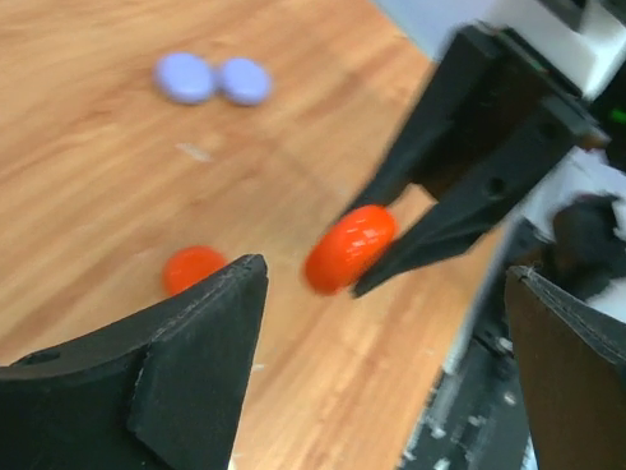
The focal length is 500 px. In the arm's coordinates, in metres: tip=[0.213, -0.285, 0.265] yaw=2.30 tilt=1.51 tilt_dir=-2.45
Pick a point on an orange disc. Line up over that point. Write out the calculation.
Orange disc: at (355, 243)
Where the gripper would land: (186, 425)
Gap right in the picture ≈ 0.013 m
Gap up in the picture ≈ 0.038 m
Picture right, in the arm's axes = (cos(yaw), sin(yaw)) = (cos(2.30), sin(2.30)) = (-0.666, 0.746)
Picture up, in the arm's axes = (-sin(yaw), cos(yaw)) = (-0.746, -0.666)
Move = gap right × picture right + gap up × picture up = 0.013 × (-0.666, 0.746) + 0.038 × (-0.746, -0.666) = (-0.037, -0.016) m
Goal = tip + move = (0.213, -0.285) + (-0.037, -0.016) = (0.176, -0.301) m
Distance to move = √((-0.037)² + (-0.016)²) = 0.040 m
Lined up before the move (within 0.02 m)? 0.040 ≥ 0.02, so no
